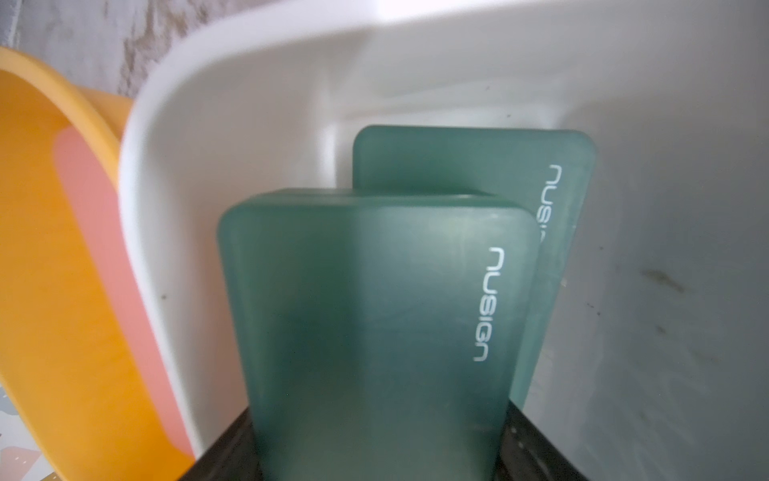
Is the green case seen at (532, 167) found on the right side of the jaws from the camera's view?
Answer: yes
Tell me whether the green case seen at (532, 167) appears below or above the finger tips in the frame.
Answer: above
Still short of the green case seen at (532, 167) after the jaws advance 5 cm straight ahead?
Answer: no
